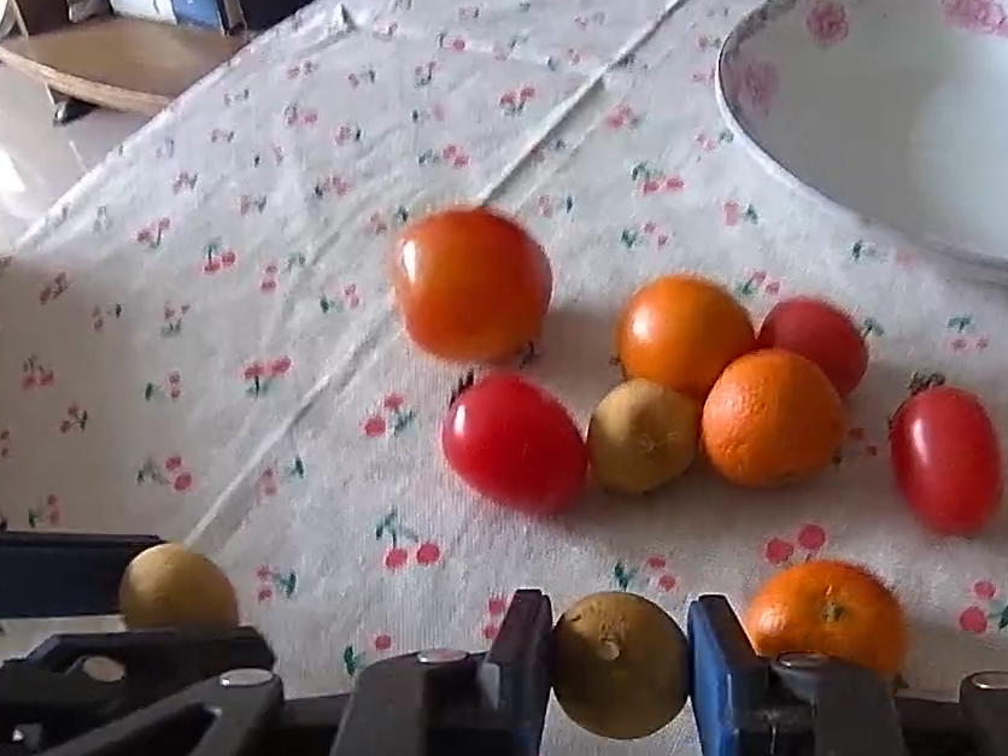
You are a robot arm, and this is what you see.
1. Would the NumPy slice img[:, img.shape[1] // 2:] include the lone mandarin at (830, 616)?
[A] no
[B] yes
B
2. With x increasing rightward, is the step dx from the lone mandarin at (830, 616) to the image centre positive?
[A] no
[B] yes
A
